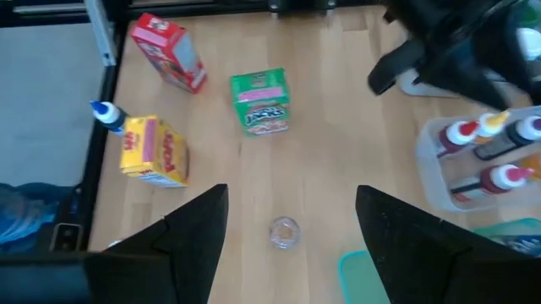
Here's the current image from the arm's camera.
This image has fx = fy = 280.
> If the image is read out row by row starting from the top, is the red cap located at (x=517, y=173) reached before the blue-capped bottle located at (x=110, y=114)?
no
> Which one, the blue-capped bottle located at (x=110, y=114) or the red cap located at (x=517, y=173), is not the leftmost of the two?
the red cap
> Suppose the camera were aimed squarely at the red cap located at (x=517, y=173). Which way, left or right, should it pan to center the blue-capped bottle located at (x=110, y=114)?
left
